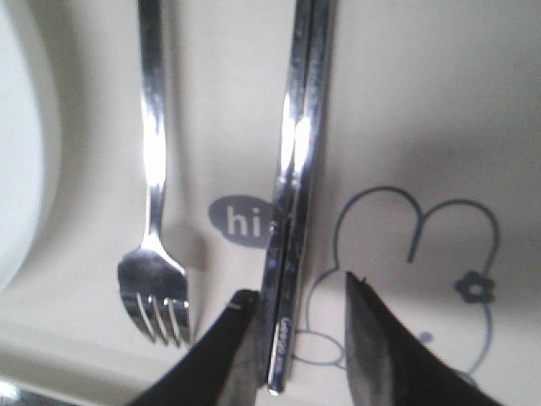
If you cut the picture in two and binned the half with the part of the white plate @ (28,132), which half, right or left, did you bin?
left
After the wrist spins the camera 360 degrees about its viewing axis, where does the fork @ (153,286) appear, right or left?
left
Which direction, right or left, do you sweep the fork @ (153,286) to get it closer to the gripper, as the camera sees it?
right
